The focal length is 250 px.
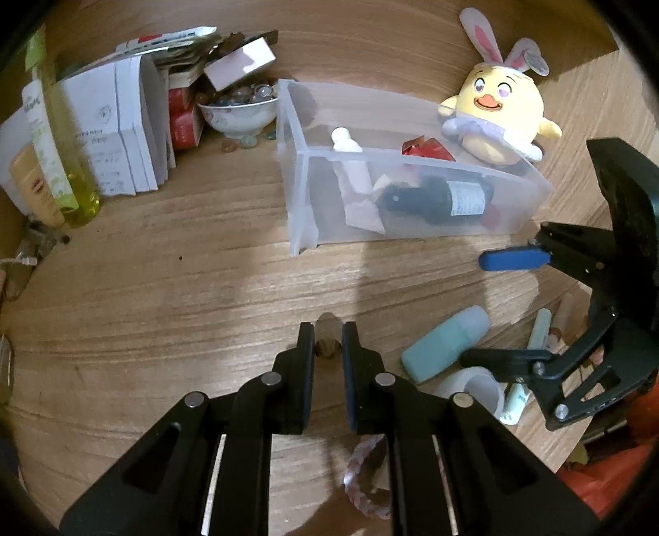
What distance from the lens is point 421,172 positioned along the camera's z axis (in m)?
0.134

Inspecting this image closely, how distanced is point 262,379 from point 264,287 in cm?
8.1

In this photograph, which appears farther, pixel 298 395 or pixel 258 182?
pixel 258 182

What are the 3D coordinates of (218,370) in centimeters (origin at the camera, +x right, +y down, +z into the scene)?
(-5.9, 5.5, 11.8)

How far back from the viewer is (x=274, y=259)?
16.6 centimetres

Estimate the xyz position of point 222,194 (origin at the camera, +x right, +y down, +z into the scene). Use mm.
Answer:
(-92, -62, 198)

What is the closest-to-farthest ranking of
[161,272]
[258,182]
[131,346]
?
[131,346], [161,272], [258,182]

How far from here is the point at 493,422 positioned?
0.052 meters

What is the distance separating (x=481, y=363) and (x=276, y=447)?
0.118 m

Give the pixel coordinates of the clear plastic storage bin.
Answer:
(412, 198)

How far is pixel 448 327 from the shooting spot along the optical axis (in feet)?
0.452

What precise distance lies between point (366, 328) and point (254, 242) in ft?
0.314

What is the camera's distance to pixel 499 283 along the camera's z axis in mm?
183

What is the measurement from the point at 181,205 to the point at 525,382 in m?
0.272

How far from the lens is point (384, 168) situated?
0.416 ft

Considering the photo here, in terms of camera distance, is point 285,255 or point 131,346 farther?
point 285,255

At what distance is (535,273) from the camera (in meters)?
0.199

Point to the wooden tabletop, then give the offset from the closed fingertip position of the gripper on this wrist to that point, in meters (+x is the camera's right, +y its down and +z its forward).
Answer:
(174, 288), offset (-0.100, -0.021, 0.011)

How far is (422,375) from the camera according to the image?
120 mm
